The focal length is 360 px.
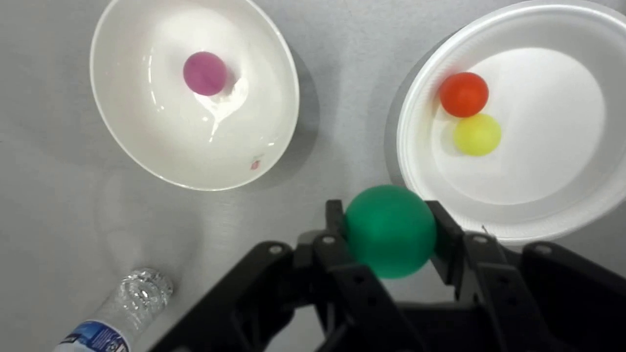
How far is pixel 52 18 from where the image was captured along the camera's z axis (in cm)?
36.1

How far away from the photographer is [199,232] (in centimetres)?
44.2

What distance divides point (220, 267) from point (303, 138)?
0.680ft

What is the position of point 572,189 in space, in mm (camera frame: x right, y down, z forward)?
(249, 12, 347)

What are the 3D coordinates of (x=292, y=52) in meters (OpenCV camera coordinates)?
(-0.021, -0.121, 0.346)

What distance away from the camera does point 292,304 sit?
0.12 m

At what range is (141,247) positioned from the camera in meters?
0.46

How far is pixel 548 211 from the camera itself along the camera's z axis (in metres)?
0.35

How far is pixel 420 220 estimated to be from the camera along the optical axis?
14.4 cm

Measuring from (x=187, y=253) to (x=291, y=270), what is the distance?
0.38m

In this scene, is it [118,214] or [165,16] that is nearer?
[165,16]

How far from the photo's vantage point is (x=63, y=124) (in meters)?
0.41

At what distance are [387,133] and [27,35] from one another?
38.4cm

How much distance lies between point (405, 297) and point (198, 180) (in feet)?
0.92

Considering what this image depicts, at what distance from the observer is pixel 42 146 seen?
421 millimetres

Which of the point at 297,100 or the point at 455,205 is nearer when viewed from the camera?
the point at 297,100

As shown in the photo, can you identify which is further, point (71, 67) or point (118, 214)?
point (118, 214)
